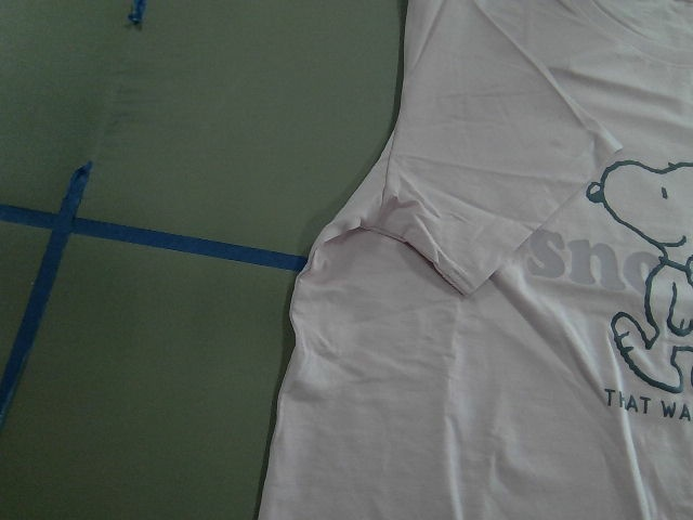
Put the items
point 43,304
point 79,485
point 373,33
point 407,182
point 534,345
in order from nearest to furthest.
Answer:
point 79,485, point 43,304, point 534,345, point 407,182, point 373,33

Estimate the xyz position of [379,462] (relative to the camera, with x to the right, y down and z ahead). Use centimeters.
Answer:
(1.8, 11.2, 28.3)

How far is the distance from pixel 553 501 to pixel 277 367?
6.95 inches

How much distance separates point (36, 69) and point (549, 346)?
0.37 metres

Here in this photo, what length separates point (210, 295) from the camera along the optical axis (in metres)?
0.30

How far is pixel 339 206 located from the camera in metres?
0.33

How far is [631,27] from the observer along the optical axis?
40.5 centimetres

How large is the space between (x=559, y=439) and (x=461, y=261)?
0.12 metres

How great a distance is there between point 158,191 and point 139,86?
0.08m

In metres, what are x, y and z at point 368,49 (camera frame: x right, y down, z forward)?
(0.016, -0.155, 0.366)

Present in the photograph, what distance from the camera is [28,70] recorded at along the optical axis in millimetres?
325

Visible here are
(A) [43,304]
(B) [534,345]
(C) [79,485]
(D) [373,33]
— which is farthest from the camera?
(D) [373,33]

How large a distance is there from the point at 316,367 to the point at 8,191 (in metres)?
0.21

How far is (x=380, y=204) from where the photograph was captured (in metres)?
0.33

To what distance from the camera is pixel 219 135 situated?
0.33 metres

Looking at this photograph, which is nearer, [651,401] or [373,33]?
[651,401]

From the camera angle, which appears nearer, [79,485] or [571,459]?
[79,485]

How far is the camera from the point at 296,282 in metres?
0.31

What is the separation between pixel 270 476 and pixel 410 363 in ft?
0.33

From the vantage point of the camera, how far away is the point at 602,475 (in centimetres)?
29.8

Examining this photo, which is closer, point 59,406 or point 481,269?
point 59,406

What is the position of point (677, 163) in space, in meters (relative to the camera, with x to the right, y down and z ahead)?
(0.245, -0.074, 0.373)

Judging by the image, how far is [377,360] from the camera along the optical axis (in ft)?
0.98
